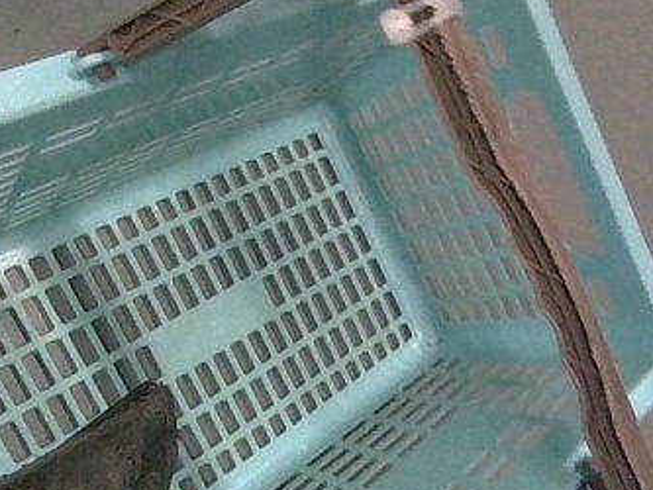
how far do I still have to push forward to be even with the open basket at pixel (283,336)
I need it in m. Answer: 0.343 m
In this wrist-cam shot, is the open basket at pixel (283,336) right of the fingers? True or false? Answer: false
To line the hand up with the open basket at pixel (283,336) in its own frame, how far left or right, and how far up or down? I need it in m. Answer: left by 0.098 m, then down by 0.242 m
